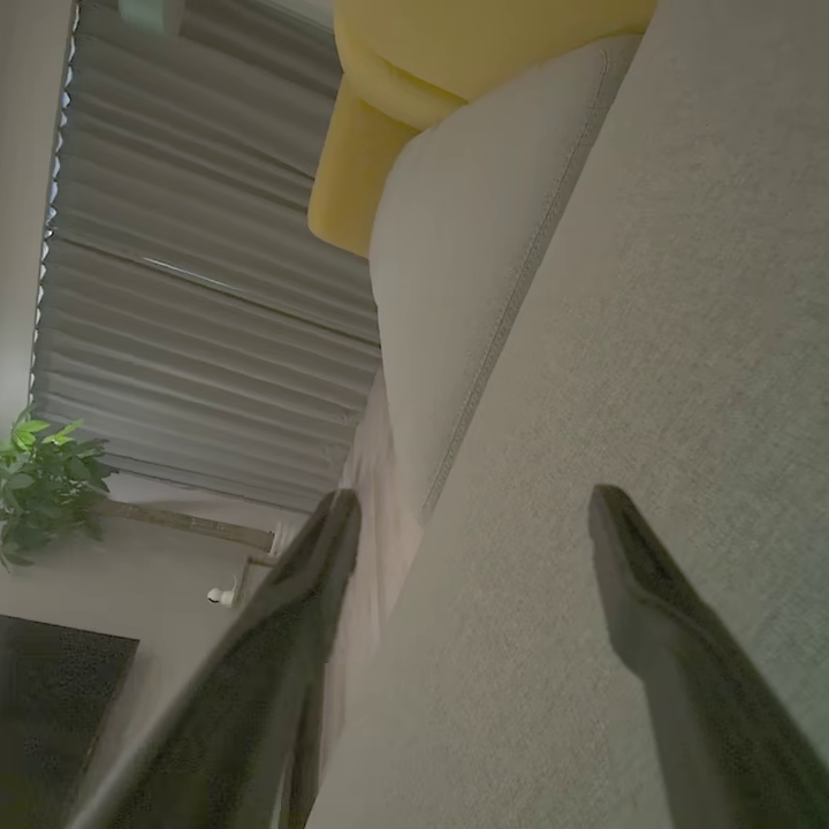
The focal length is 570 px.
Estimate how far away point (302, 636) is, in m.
0.077
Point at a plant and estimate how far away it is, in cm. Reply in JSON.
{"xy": [37, 491], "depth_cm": 296.9}
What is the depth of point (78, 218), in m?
3.211
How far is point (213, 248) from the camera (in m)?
3.413
